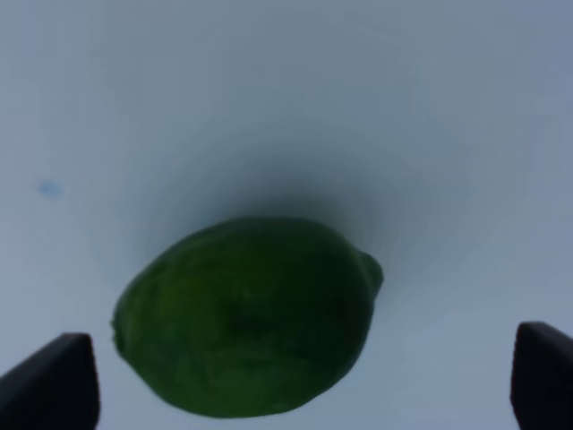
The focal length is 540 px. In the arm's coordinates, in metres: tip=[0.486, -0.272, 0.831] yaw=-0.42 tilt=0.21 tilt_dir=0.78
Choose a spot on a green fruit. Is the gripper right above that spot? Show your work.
Green fruit: pixel (246, 314)
Where the gripper would land: (288, 292)
Offset right in the image ≈ -0.013 m
Offset up in the image ≈ -0.006 m
Image right, in the arm's axes = (cos(yaw), sin(yaw)) = (cos(-0.42), sin(-0.42)) = (0.913, -0.408)
Image up, in the arm's axes = (-sin(yaw), cos(yaw)) = (0.408, 0.913)
Move = offset right × image right + offset up × image up = -0.013 × (0.913, -0.408) + (-0.006) × (0.408, 0.913) = (-0.014, 0.000) m
Goal = tip + move = (0.486, -0.272) + (-0.014, 0.000) = (0.472, -0.272) m
Distance to move = √((-0.014)² + 0.000²) = 0.014 m
Lined up (within 0.02 m)? 0.014 < 0.02, so yes
